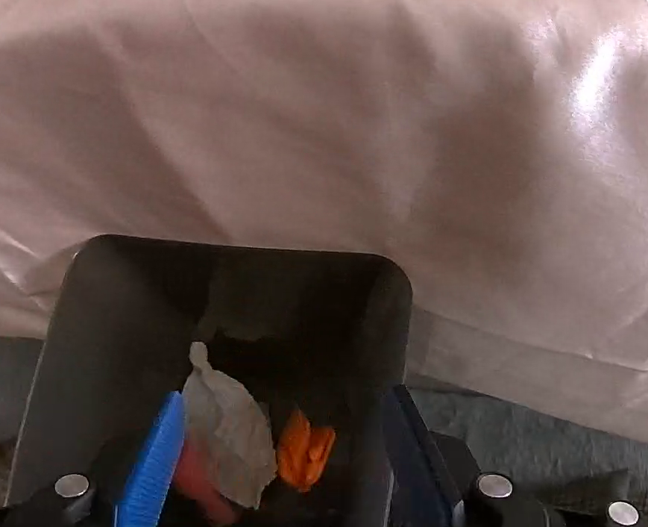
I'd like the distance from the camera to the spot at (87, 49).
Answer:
about 11.1 centimetres
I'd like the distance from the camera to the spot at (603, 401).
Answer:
about 24.9 centimetres
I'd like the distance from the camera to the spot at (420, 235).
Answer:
about 18.5 centimetres
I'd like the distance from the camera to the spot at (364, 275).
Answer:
about 22.7 centimetres
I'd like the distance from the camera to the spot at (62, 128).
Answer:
about 14.6 centimetres
